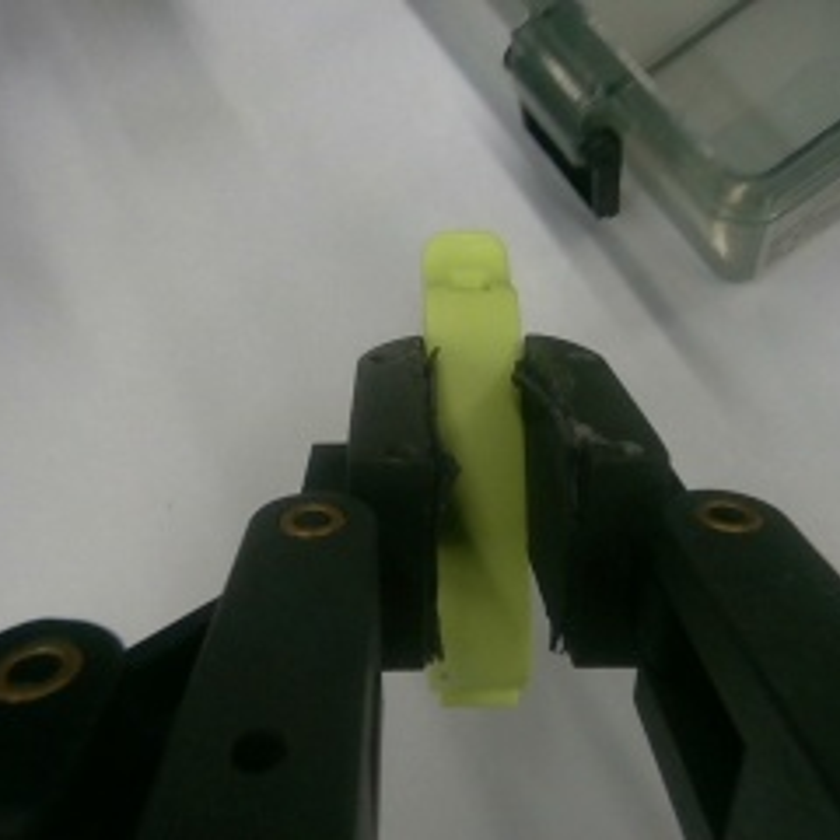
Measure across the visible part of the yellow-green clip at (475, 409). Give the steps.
Physical span ≈ 6.1 cm
Endpoints: (471, 232), (483, 704)
Apparent span = √((483 − 471)² + (704 − 232)²) = 472 px
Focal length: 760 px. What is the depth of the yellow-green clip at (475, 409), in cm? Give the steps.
Depth = focal length × physical span / apparent span = 760 × 6.1 / 472 = 9.8 cm
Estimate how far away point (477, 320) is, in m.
0.095
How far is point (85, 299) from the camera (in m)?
0.187
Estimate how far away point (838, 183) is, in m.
0.106
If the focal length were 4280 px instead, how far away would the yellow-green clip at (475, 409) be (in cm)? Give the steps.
Depth = focal length × physical span / apparent span = 4280 × 6.1 / 472 = 55.3 cm
